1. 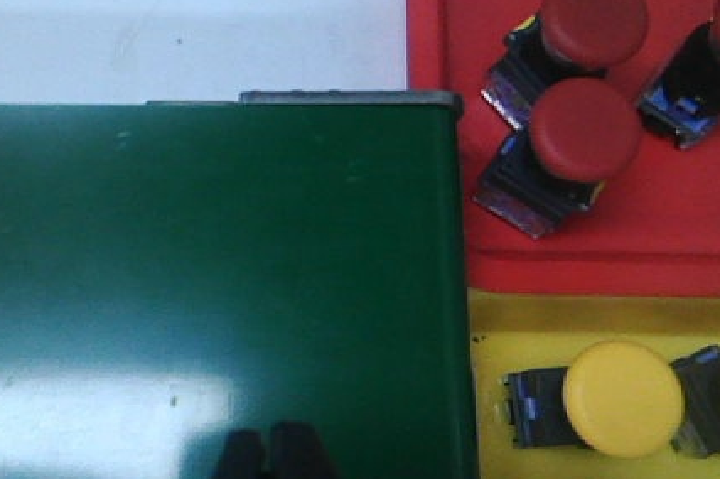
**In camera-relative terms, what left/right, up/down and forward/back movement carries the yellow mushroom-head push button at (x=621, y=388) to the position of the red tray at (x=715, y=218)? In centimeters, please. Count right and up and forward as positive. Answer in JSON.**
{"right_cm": 7.9, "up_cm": 6.0, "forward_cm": 9.2}

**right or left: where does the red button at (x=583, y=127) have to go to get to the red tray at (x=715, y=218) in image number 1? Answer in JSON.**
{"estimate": "right"}

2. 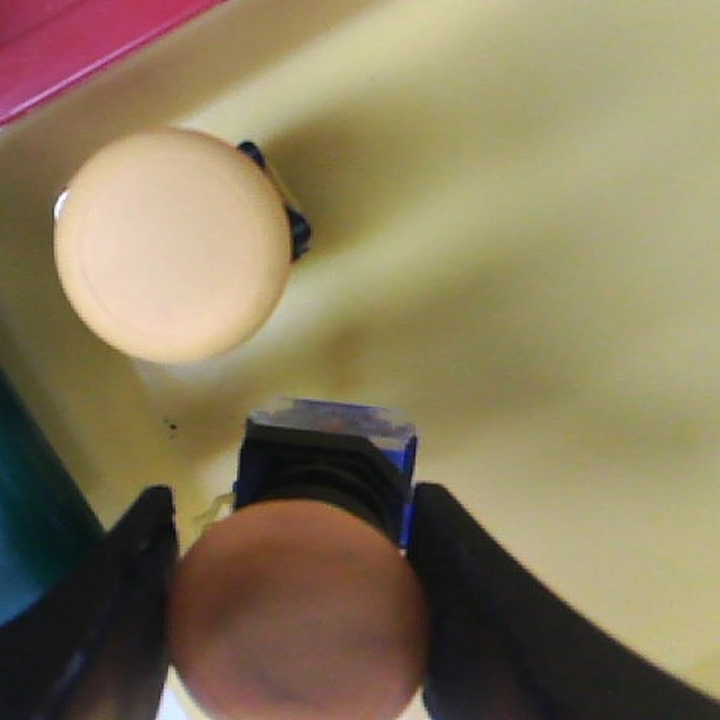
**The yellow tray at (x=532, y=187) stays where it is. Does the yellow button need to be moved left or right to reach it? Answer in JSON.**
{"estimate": "right"}

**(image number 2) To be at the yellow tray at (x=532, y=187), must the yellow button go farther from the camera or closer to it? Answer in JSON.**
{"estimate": "farther"}

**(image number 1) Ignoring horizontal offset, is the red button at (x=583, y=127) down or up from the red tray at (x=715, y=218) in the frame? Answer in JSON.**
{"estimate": "up"}

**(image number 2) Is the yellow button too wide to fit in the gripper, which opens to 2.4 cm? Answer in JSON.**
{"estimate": true}

